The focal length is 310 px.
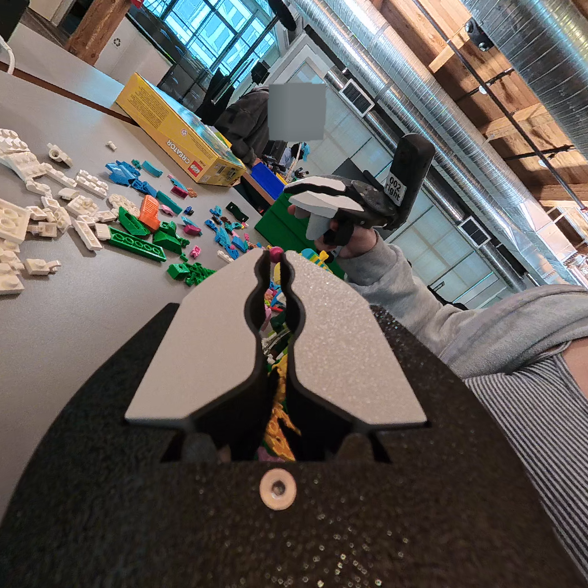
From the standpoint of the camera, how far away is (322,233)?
0.38 m

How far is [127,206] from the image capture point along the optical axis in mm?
255

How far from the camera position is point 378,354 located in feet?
0.27

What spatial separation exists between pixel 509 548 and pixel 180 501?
48 millimetres

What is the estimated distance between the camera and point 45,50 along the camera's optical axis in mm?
383

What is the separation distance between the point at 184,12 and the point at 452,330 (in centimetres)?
620.8

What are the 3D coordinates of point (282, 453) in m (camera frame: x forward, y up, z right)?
(0.183, -0.090, -0.008)

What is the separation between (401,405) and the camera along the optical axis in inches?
2.75

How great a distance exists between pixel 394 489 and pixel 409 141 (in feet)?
1.26

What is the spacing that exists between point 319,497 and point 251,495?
0.42 inches

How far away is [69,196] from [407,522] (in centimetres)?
25.1

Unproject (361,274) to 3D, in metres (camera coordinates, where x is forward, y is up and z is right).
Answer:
(0.461, 0.032, 0.099)

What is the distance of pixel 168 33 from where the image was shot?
4360 millimetres

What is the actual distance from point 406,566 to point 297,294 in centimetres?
6.8

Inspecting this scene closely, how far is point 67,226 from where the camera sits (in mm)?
176

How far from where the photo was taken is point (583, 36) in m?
2.00

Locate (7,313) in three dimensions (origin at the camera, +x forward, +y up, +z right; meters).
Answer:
(0.122, -0.007, -0.121)

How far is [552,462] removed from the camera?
237 millimetres
